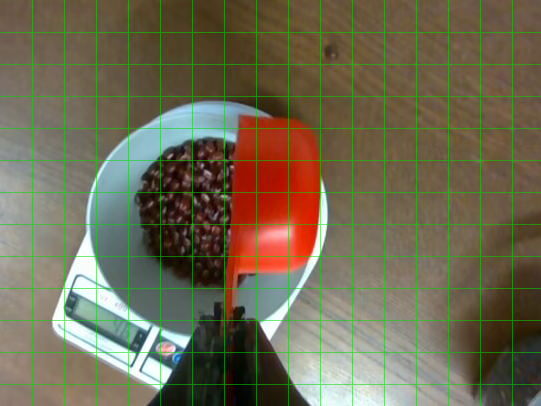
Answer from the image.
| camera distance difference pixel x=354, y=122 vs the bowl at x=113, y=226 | 5.8 centimeters |
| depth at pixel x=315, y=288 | 28.1 centimeters |
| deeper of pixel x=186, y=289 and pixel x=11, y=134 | Pixel x=11, y=134 |
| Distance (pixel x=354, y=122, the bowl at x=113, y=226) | 17.4 centimeters |
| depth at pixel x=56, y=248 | 27.8 centimeters |
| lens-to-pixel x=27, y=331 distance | 29.0 centimeters |
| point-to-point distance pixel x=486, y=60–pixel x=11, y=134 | 34.6 centimeters |
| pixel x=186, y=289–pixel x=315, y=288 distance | 10.1 centimeters |
